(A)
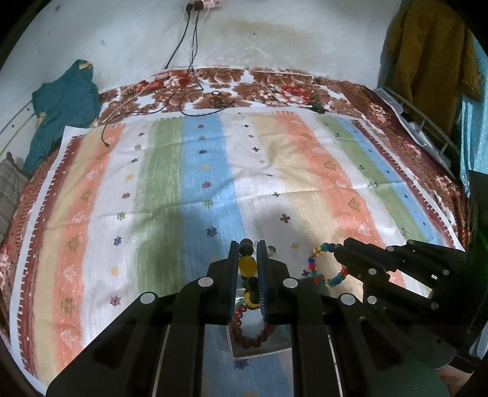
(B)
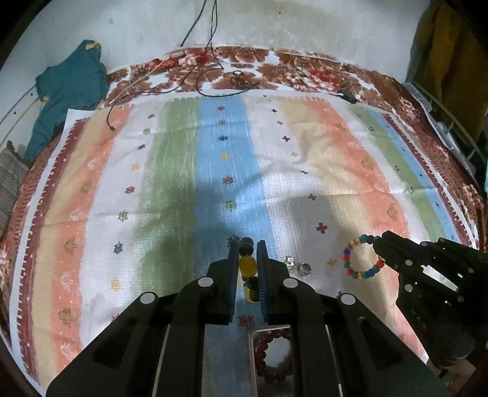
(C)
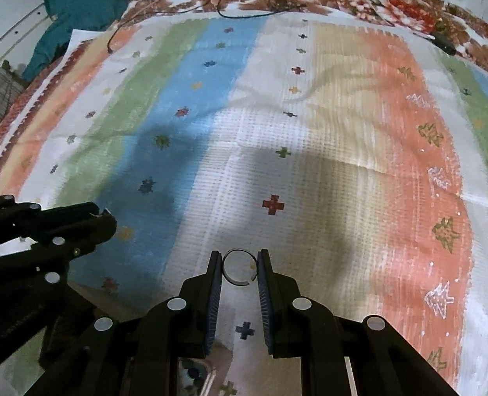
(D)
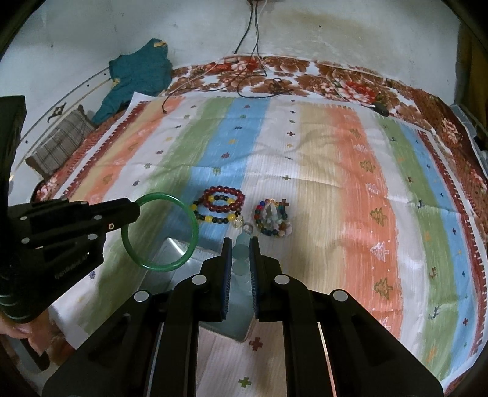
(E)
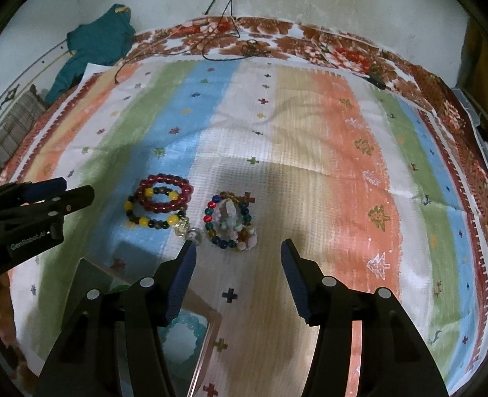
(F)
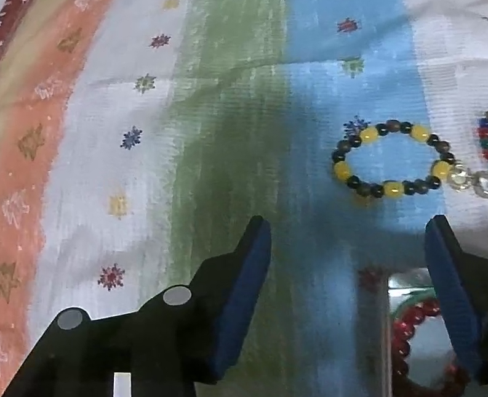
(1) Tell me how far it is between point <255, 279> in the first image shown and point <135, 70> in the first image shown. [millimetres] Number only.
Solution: 1007
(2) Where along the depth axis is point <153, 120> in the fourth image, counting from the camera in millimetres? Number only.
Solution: 565
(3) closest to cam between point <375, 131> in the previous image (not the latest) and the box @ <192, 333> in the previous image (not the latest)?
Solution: box @ <192, 333> in the previous image (not the latest)
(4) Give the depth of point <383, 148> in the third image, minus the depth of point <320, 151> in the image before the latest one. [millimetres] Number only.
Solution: -44
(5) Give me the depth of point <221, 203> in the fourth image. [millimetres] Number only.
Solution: 332
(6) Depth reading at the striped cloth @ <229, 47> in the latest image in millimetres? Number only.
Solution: 326
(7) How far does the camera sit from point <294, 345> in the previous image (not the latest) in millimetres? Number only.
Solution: 151
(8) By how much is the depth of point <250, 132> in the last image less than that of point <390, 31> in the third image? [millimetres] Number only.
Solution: 72
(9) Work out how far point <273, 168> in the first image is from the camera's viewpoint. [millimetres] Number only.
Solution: 432
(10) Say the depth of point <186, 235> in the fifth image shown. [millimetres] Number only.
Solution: 212
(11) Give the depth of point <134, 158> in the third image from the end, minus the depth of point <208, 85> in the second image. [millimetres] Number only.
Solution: -82
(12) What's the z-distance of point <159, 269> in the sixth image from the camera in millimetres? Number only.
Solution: 259
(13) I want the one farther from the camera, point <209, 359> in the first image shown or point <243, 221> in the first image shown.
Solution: point <243, 221> in the first image shown
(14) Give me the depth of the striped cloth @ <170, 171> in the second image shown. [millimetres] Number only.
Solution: 324
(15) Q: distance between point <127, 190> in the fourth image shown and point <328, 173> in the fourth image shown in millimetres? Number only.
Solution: 436
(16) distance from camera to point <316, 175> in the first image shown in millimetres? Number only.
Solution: 436
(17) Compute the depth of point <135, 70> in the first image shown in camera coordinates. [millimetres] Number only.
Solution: 618
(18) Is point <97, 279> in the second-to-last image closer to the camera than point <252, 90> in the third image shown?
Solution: Yes.
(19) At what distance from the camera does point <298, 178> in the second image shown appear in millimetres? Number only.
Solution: 326
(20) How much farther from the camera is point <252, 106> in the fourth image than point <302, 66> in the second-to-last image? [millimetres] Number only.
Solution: 102
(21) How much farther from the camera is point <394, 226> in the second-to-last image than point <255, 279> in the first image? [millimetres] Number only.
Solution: 101
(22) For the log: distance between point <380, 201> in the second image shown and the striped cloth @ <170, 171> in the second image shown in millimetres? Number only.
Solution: 421
